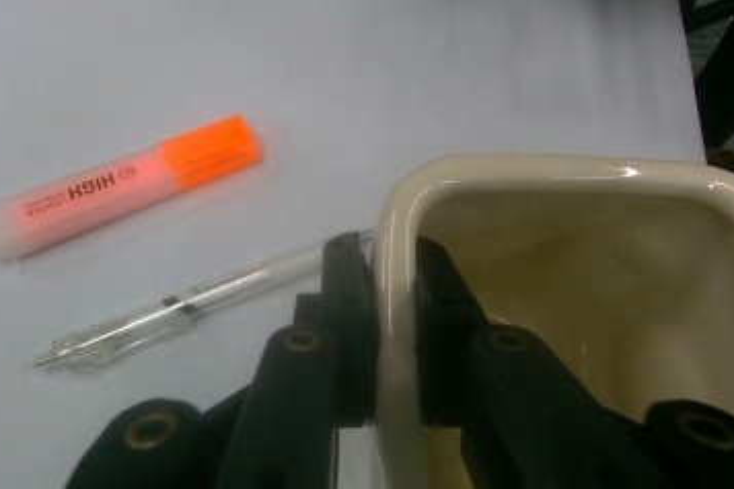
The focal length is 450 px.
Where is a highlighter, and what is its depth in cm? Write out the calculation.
Pixel: (66, 206)
Endpoints: (105, 163), (125, 213)
Apparent span = √((125 − 105)² + (213 − 163)²) = 54 px
Physical span ≈ 2.4 cm
Depth = focal length × physical span ÷ apparent span = 450 × 2.4 ÷ 54 = 20.0 cm
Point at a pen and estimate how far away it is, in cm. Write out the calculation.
Pixel: (91, 348)
Endpoints: (173, 296), (185, 329)
Apparent span = √((185 − 173)² + (329 − 296)²) = 35 px
Physical span ≈ 1.4 cm
Depth = focal length × physical span ÷ apparent span = 450 × 1.4 ÷ 35 = 18.0 cm
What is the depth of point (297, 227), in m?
0.20
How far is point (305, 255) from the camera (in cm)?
19.2
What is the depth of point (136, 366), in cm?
17.5
